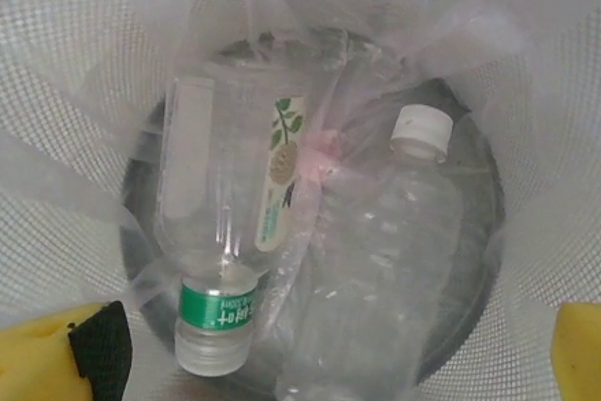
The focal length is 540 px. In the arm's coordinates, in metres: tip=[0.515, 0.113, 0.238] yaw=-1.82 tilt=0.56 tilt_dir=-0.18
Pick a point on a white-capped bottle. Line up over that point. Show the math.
White-capped bottle: pixel (378, 264)
Spot straight below the gripper: (355, 228)
Error right in the picture ≈ 0.012 m
Error up in the picture ≈ -0.021 m
Picture right, in the arm's axes = (cos(yaw), sin(yaw)) = (cos(-1.82), sin(-1.82)) = (-0.247, -0.969)
Picture up, in the arm's axes = (-sin(yaw), cos(yaw)) = (0.969, -0.247)
Move = error right × picture right + error up × picture up = 0.012 × (-0.247, -0.969) + (-0.021) × (0.969, -0.247) = (-0.023, -0.006) m
Target = tip + move = (0.515, 0.113) + (-0.023, -0.006) = (0.492, 0.107) m
Length of the move = √((-0.023)² + (-0.006)²) = 0.024 m
Lined up already (within 0.02 m)? 0.024 ≥ 0.02, so no
